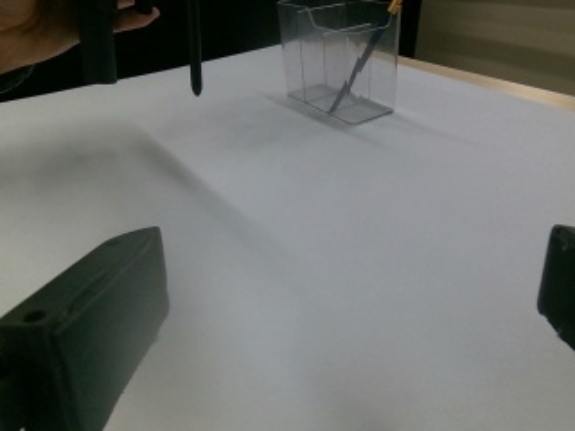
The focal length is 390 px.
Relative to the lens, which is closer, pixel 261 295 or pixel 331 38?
pixel 261 295

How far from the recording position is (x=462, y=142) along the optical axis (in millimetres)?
331

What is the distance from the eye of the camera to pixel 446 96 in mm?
421

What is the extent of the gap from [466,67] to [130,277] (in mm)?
1728

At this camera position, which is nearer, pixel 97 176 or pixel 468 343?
pixel 468 343

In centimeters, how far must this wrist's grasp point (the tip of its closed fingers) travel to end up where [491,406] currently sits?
10.3

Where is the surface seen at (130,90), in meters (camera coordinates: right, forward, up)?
(-0.209, 0.537, 0.167)

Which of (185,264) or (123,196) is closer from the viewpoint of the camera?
(185,264)

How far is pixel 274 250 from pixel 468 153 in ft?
0.620

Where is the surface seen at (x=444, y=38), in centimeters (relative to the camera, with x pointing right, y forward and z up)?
(63.7, 152.8, 71.6)

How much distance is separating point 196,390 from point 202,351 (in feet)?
0.067

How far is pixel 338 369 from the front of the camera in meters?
0.175

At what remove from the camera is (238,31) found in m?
0.912

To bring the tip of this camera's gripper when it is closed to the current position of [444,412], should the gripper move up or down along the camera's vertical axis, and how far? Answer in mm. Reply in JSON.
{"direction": "down", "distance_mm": 71}

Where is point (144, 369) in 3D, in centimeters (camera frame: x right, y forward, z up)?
(-6.7, 18.8, -7.2)

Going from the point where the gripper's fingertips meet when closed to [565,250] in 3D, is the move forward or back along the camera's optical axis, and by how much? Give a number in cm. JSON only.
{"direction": "back", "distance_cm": 2.7}

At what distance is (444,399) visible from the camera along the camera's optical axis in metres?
0.157

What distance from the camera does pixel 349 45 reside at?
0.350 m

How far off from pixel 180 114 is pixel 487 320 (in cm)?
37.9

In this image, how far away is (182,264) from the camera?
24.4 cm

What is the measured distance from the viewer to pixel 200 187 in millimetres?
314

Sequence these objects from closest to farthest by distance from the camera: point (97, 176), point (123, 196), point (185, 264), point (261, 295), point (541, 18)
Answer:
point (261, 295), point (185, 264), point (123, 196), point (97, 176), point (541, 18)

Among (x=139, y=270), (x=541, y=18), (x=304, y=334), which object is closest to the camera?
(x=139, y=270)

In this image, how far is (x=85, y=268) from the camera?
2.62 inches

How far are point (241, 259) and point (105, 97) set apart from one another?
39.1 centimetres

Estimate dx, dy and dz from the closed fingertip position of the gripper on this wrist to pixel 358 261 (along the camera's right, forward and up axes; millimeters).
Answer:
(25, 118, -19)

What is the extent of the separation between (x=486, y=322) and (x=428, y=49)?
1688 millimetres
